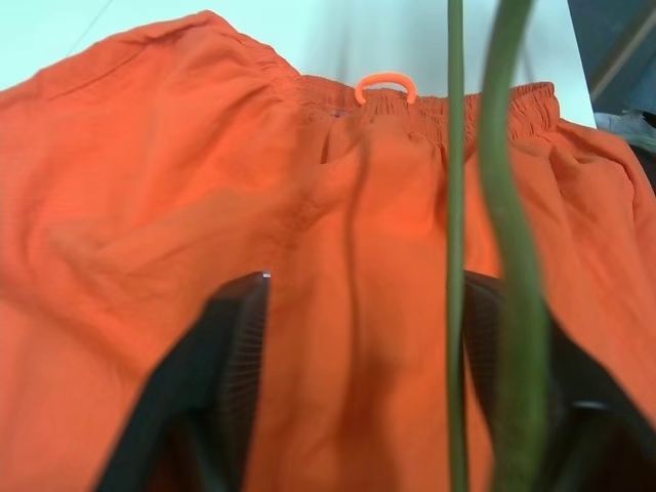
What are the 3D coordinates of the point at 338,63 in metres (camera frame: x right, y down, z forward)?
(0.008, -0.143, 0.309)

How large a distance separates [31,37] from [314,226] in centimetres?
29.4

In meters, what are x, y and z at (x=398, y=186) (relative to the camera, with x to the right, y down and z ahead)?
(0.035, -0.032, 0.204)

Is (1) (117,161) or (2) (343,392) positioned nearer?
(2) (343,392)

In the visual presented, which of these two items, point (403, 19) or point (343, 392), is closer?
point (343, 392)

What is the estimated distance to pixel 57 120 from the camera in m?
0.23

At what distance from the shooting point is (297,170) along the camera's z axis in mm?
216

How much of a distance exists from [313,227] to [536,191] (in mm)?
108

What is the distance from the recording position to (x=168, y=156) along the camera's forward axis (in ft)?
0.72

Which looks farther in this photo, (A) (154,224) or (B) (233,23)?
(B) (233,23)

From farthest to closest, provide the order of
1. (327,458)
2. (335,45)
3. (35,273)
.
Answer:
(335,45) > (35,273) > (327,458)

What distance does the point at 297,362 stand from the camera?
159 millimetres

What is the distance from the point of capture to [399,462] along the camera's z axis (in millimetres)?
143

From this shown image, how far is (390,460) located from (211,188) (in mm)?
150

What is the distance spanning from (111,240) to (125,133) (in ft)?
0.24

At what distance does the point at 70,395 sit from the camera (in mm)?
155

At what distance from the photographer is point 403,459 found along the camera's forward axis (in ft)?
0.47

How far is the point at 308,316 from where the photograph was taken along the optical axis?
16.9cm

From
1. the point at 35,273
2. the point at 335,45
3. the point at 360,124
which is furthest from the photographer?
the point at 335,45

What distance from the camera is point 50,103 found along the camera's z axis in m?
0.24

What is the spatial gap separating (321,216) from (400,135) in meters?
0.07

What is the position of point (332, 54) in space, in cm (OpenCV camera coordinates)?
(0.4, -15.2, 31.5)

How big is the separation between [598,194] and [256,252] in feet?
0.55
